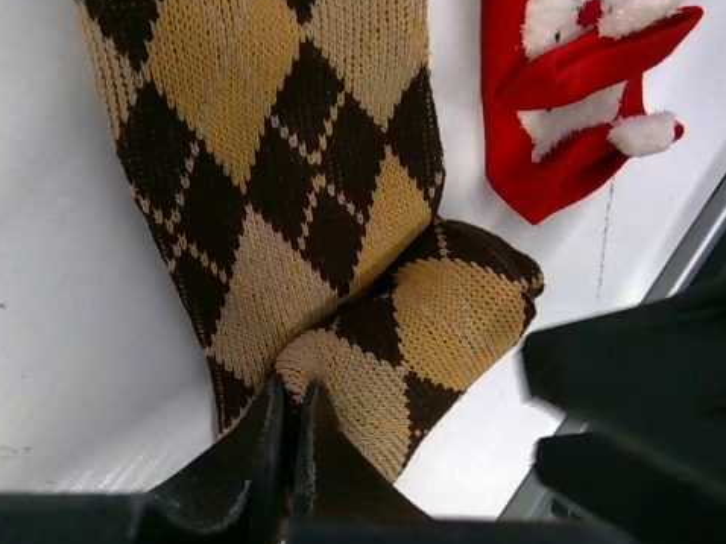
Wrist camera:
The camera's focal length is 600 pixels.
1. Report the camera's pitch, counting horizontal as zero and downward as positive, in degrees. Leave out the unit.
49
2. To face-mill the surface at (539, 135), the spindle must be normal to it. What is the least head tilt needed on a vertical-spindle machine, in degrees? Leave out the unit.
2
